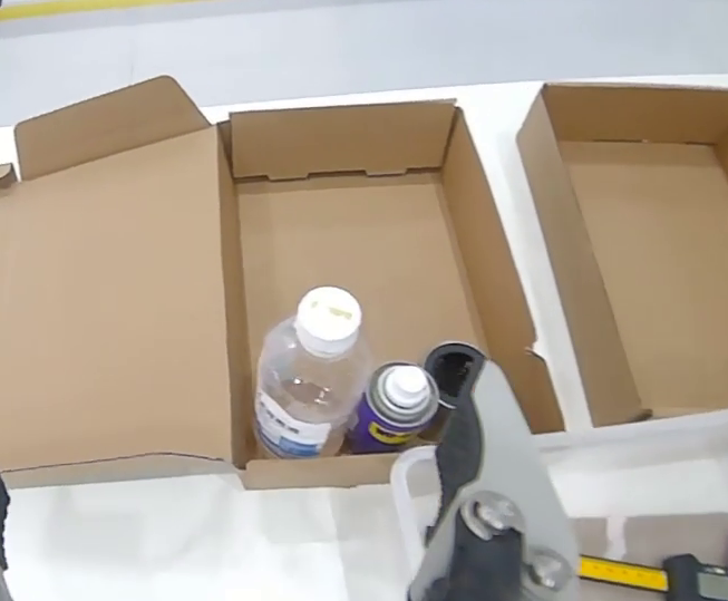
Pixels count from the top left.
Question: Range to the bottle at (304, 388)?
Answer: 28.7 cm

Question: i need the depth for the spot at pixel (489, 407)
Answer: 11.6 cm

Question: what is distance of the spot at pixel (9, 153) to the camera
Answer: 50.0 cm

